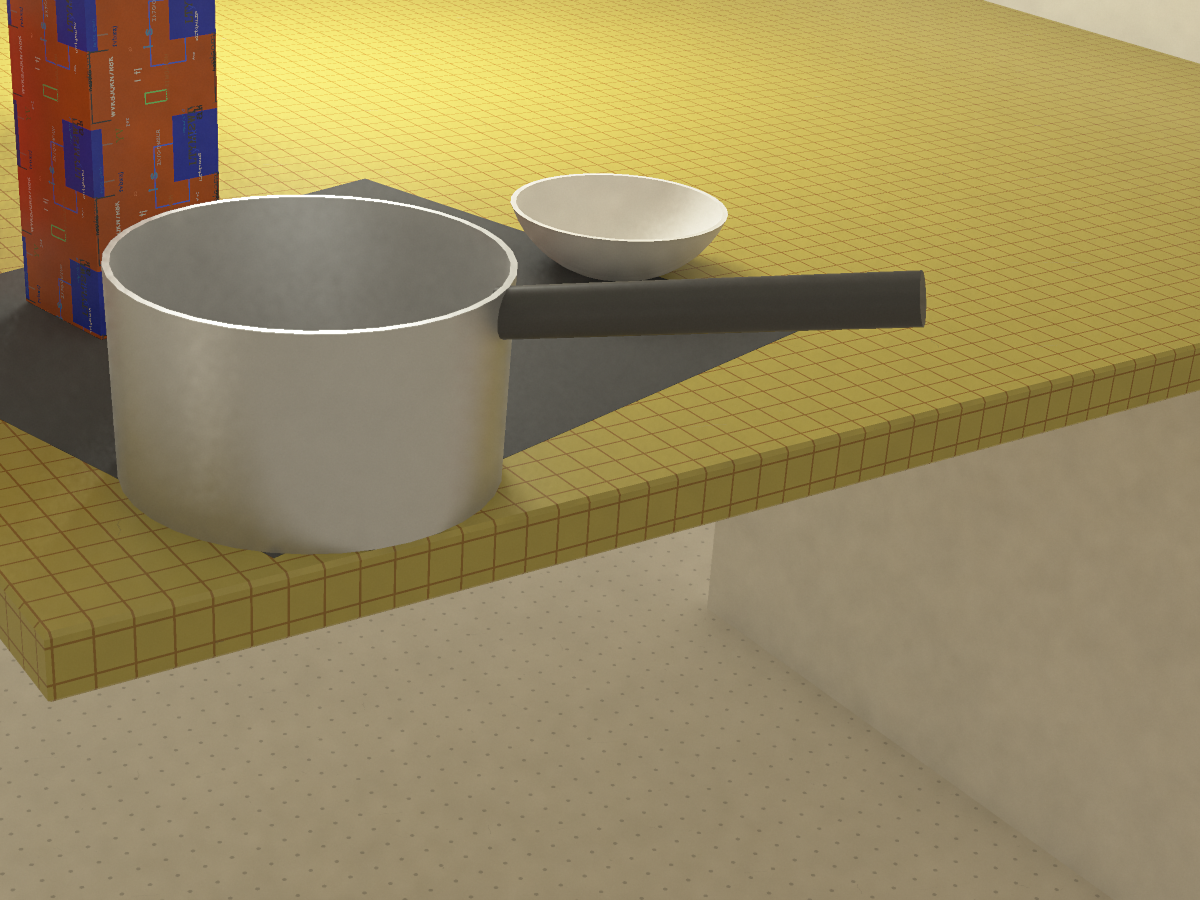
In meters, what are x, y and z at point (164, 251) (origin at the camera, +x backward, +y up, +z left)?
(-0.850, 0.086, 0.190)

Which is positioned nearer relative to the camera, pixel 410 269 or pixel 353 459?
pixel 353 459

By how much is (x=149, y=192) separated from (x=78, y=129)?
4.7 centimetres

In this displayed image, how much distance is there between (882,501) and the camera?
6.960 feet

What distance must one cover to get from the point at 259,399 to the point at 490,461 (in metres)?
0.114

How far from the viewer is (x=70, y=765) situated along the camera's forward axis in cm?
204.7

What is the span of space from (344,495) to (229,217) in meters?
0.174

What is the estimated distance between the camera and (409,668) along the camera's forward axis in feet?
7.426

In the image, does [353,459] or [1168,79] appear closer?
[353,459]

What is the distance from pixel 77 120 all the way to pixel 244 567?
278 mm

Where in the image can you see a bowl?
[618,218]

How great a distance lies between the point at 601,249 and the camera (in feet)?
3.425

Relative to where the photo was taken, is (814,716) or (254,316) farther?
(814,716)

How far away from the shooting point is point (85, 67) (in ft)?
2.963

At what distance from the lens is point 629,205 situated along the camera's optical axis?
114.4 cm

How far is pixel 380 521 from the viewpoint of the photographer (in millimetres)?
776

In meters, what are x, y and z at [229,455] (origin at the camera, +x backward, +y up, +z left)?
(-0.756, -0.002, 0.144)

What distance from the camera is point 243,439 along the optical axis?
0.752m
